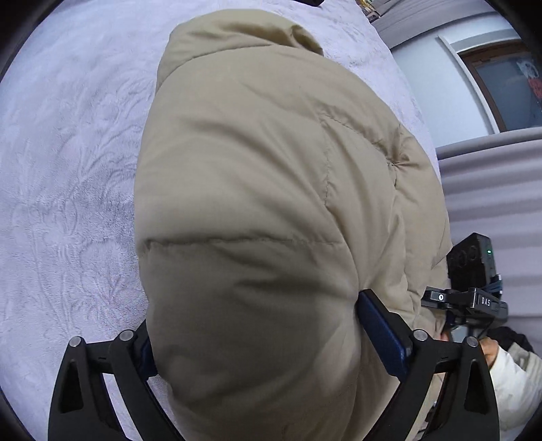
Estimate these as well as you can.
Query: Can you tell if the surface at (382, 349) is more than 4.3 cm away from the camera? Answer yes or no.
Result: Yes
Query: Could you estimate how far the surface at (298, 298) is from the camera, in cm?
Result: 7.6
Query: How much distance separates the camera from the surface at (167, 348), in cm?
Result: 6.4
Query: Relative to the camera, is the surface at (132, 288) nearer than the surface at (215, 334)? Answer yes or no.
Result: No
